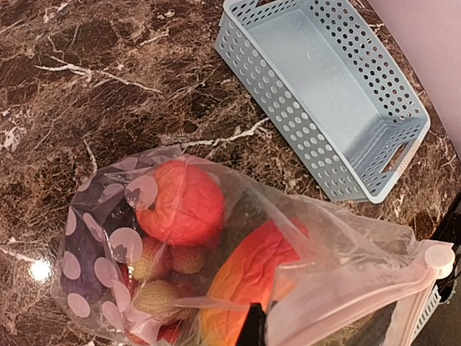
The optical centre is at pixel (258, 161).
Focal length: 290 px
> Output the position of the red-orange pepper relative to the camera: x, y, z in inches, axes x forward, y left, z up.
(6.4, 0.2, -2.6)
